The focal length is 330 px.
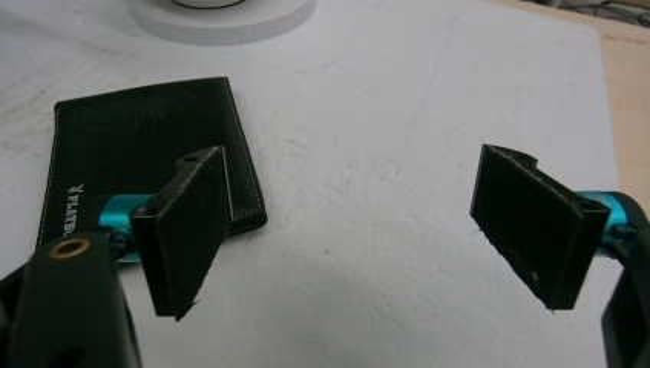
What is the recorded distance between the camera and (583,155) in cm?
19.9

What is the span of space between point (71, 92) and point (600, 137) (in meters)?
0.344

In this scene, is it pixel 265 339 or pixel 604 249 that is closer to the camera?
pixel 604 249

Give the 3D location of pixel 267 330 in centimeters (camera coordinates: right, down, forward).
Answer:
(-2.3, 5.9, 13.3)

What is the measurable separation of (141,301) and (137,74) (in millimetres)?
168

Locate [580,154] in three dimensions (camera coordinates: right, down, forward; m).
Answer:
(0.154, -0.018, 0.200)

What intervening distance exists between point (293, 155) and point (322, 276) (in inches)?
2.91

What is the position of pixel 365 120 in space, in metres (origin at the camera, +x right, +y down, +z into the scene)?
(0.026, -0.040, 0.213)

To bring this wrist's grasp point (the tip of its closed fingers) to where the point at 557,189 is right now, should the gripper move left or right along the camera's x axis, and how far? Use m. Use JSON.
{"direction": "right", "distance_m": 0.045}

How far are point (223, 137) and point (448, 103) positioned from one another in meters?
0.149

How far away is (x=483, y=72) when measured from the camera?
25.0 cm

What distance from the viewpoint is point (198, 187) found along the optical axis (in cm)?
8.6

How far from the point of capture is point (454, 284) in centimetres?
14.8

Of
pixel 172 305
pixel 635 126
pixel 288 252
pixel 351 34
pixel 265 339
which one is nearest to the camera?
pixel 172 305

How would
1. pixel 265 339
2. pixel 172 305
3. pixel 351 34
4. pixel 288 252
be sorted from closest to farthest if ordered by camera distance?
pixel 172 305 → pixel 265 339 → pixel 288 252 → pixel 351 34

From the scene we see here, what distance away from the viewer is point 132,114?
184mm

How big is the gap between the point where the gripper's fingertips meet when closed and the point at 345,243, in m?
0.051

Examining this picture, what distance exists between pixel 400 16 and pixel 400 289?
257 mm

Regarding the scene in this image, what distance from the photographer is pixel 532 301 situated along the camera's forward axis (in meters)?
0.144

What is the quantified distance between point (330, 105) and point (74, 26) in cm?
22.7

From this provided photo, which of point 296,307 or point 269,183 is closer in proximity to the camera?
point 296,307

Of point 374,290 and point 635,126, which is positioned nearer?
point 374,290

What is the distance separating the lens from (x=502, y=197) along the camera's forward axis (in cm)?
9.3

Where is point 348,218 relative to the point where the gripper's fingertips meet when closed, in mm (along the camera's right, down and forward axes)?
(3, 11, 55)

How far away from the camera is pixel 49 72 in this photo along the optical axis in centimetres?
23.1

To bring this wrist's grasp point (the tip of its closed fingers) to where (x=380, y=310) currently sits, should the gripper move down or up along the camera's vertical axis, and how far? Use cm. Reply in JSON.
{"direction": "down", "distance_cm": 4.7}

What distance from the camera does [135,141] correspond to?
0.171 metres
